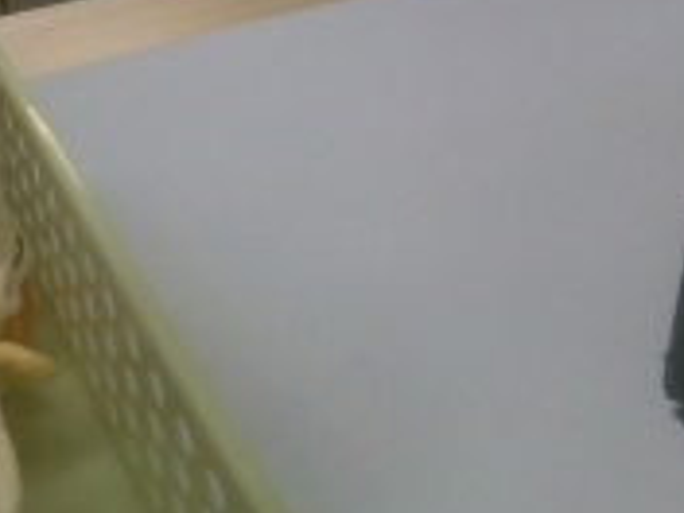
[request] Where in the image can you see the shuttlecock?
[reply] There isn't a shuttlecock in this view.
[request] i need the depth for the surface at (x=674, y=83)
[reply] It's 463 millimeters away.
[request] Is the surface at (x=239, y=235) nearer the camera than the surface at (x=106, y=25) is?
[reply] yes
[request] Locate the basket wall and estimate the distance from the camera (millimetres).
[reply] (x=149, y=375), 202 millimeters
